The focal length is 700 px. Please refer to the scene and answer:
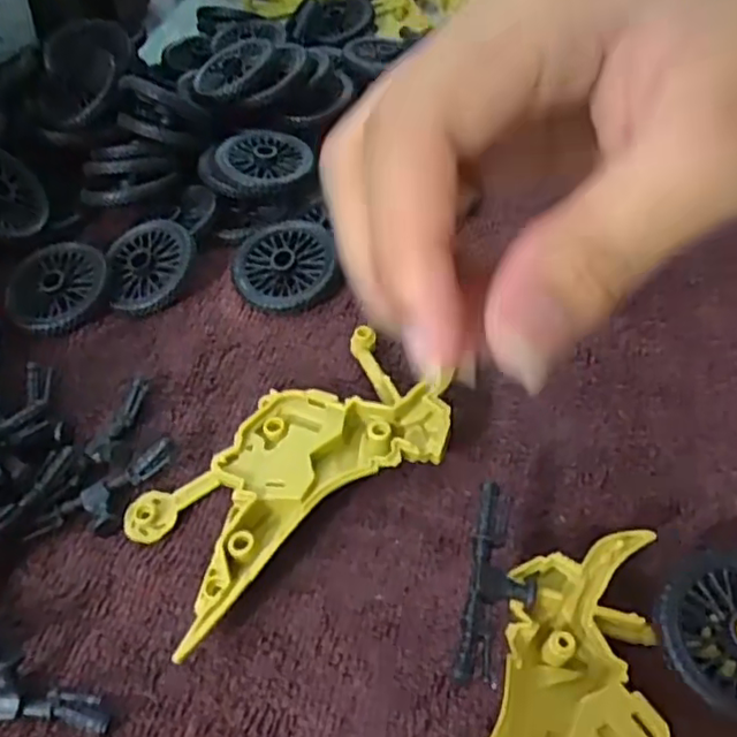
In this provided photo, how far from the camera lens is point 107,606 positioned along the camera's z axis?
0.178 meters

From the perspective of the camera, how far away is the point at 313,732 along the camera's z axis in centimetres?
15.7

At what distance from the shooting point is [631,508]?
0.188m

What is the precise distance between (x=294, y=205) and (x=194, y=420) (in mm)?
103

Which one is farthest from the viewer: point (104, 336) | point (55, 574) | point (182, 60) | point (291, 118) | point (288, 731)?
point (182, 60)

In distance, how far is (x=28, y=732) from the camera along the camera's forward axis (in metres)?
0.159

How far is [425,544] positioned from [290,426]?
50 mm

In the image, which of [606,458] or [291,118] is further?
[291,118]

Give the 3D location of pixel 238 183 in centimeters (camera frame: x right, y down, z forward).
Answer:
(-4.9, -6.9, 26.3)

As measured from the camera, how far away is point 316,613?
175mm

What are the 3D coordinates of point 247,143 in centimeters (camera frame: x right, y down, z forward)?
(-4.8, -8.9, 27.8)

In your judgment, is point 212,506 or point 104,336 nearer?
point 212,506

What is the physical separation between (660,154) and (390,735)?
5.21 inches

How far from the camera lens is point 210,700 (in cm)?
16.3

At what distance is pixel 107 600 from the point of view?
0.179 meters

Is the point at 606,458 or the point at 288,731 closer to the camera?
the point at 288,731

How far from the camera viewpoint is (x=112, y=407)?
0.723ft

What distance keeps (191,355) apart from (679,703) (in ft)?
0.549

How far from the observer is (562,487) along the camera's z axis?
19.3 centimetres

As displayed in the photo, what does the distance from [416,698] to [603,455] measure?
85 mm

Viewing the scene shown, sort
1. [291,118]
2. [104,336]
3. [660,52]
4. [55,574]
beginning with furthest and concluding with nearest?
[291,118], [104,336], [55,574], [660,52]

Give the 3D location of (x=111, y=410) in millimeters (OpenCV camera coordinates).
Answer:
(-81, 13, 220)

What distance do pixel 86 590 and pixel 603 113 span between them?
0.542ft
